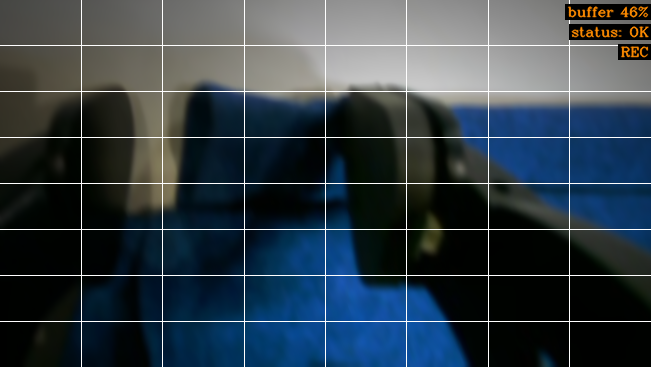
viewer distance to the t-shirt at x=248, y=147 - 10.4 cm.
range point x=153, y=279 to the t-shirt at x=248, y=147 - 3.8 cm.
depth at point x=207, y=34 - 11.5 cm.
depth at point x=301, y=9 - 12.0 cm.
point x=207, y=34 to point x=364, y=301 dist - 7.8 cm.
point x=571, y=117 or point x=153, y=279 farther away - Point x=571, y=117.
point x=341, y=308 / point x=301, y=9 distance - 7.7 cm.
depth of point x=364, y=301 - 12.2 cm.
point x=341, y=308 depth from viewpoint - 12.0 cm.
